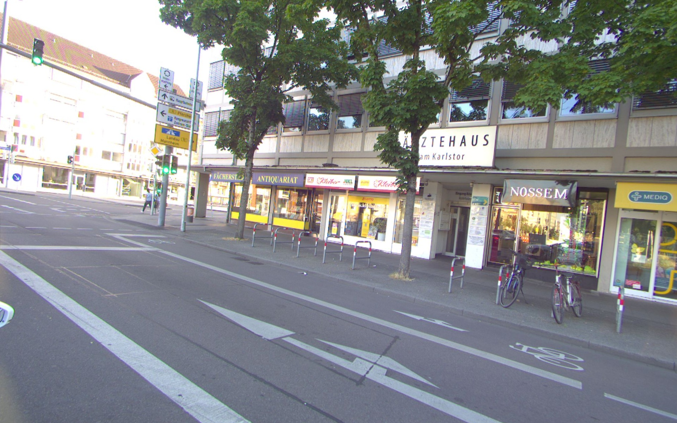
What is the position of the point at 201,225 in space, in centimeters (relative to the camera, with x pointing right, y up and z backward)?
(-727, -21, -1824)

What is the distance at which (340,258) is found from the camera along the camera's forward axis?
1149cm

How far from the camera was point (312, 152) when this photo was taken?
17176 mm

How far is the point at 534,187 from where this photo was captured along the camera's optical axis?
1005cm

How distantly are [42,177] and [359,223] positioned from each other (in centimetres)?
5025

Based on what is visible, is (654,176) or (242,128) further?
(242,128)

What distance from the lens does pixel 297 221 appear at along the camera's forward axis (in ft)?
57.7

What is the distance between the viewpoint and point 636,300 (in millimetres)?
9585

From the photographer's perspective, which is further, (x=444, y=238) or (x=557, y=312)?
(x=444, y=238)

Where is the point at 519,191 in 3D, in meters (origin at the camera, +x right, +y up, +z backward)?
(5.30, 0.83, -10.24)

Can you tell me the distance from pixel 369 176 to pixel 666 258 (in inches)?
363

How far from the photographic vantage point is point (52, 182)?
1888 inches

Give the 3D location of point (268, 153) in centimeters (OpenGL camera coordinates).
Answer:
(-390, 354, -1899)

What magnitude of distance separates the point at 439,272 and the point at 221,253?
676cm

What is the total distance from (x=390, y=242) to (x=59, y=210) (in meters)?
17.4

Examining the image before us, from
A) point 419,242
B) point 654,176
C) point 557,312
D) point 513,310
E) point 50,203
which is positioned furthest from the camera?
point 50,203

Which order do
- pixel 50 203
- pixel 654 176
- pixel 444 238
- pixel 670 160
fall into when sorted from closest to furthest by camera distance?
pixel 654 176
pixel 670 160
pixel 444 238
pixel 50 203

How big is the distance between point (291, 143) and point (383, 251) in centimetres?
748

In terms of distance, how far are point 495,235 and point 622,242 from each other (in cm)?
381

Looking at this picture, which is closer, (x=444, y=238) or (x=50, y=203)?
(x=444, y=238)

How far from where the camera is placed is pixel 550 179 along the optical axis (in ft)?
32.8

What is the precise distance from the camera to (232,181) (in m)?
18.2

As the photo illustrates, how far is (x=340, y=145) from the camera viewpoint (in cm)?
1620
